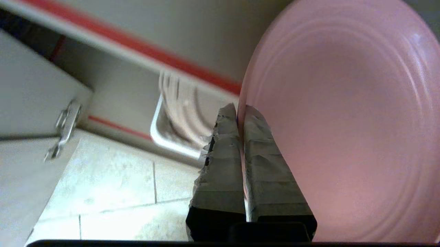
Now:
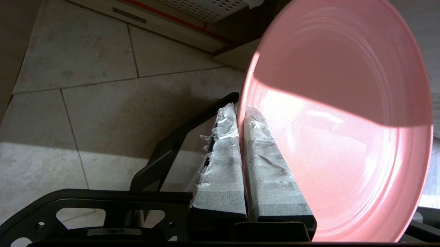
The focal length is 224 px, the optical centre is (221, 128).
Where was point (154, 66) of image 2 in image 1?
[173, 191]
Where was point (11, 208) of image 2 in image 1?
out of view
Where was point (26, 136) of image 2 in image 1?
out of view
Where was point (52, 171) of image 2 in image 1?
out of view
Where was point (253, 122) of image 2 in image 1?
moved
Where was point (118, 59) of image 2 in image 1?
[139, 185]
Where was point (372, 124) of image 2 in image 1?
out of view
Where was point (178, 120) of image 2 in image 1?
out of view
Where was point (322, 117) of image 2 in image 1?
out of view
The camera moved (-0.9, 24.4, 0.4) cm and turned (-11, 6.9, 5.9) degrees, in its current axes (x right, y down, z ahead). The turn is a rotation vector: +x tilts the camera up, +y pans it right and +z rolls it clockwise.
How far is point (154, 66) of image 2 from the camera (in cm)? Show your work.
Same point in image 1: (173, 191)
Lens distortion: small
Corrected for the turn = (173, 191) rotated by (11, -6.9, -5.9) degrees = (151, 154)
Parallax in y = 154 - 66 = 88 px
Pixels from centre = 154 - 128 = 26 px
Depth = (focal length * move down - pixels from centre * move ahead) / parallax = (224 * 24.4 - 26 * 0.4) / 88 = (5465.6 - 10.4) / 88 = 5455.2 / 88 = 62.0 cm
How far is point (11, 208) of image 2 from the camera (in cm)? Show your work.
Same point in image 1: out of view, so can't triangulate
Depth by eye ≈ 51.2 cm
